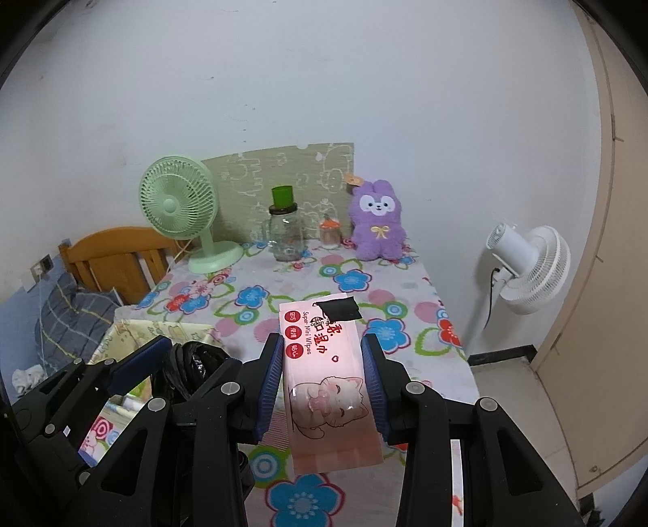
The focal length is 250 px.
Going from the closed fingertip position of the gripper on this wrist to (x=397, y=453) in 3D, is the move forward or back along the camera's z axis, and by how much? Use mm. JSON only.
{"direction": "forward", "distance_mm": 99}

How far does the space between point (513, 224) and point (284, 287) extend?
789 mm

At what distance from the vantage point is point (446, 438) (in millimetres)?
52

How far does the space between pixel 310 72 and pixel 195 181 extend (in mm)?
415

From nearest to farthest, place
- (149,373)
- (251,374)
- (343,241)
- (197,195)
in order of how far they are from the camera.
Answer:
(251,374)
(149,373)
(197,195)
(343,241)

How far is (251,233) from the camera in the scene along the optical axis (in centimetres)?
76.0

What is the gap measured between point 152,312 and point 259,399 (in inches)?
22.18

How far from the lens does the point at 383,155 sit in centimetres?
61.3

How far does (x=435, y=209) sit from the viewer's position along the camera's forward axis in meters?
0.680

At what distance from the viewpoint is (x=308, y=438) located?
0.316ft

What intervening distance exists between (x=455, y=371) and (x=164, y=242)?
2.964 ft

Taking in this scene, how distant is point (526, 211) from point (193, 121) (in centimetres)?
113.4

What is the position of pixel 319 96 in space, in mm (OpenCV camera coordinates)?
(-7, -481, 534)

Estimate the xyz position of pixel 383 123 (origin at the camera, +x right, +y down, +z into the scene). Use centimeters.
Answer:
(16.5, -41.4, 56.4)

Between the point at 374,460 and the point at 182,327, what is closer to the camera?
the point at 374,460

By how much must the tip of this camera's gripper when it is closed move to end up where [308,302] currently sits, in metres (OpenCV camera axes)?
(-0.009, -0.023, 0.010)

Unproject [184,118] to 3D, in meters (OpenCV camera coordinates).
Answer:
(-0.417, -0.484, 0.557)

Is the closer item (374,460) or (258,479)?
(374,460)

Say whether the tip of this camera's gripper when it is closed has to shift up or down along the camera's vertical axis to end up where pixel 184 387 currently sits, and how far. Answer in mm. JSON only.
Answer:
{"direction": "down", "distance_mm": 24}

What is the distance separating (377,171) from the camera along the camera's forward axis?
0.638 m

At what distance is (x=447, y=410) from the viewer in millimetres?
68

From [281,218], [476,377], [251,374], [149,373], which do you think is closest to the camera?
[251,374]

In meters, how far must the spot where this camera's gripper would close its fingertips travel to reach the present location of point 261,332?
0.319

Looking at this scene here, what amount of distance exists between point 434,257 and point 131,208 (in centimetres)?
110.3

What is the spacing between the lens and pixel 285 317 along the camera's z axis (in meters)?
0.133

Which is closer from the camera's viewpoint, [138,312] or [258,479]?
[258,479]

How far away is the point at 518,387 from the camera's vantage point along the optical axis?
36.04 inches
